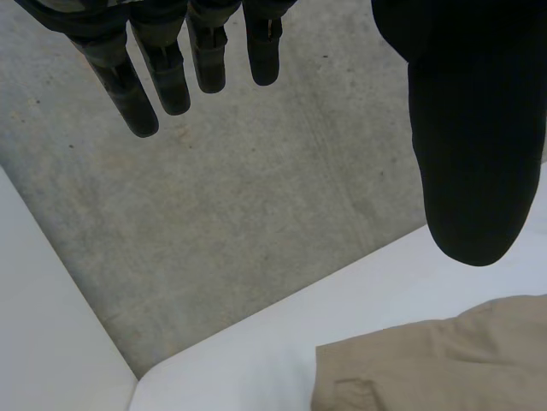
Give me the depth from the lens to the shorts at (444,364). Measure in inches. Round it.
About 15 in
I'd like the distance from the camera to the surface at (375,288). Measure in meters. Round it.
About 0.61 m
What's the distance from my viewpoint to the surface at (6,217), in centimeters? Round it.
About 54 cm
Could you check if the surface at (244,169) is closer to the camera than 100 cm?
Yes
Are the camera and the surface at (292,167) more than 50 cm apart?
Yes
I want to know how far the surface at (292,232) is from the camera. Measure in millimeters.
About 719 mm
